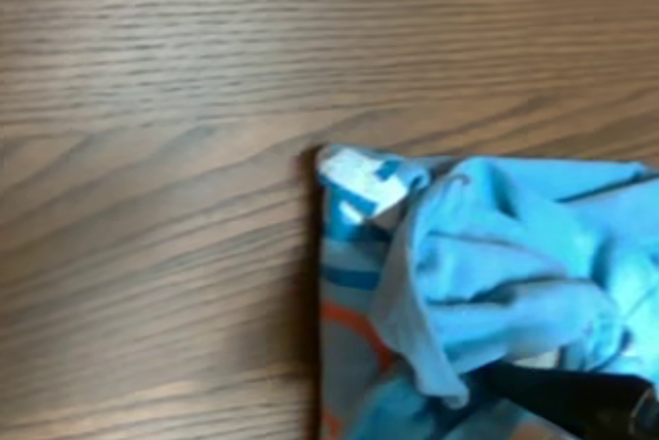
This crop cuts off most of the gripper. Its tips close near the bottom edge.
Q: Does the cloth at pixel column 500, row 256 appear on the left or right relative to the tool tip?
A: right
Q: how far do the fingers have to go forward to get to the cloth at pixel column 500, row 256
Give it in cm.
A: 18.2 cm
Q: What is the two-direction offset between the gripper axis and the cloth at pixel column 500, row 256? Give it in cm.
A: right by 10.3 cm; down by 8.0 cm
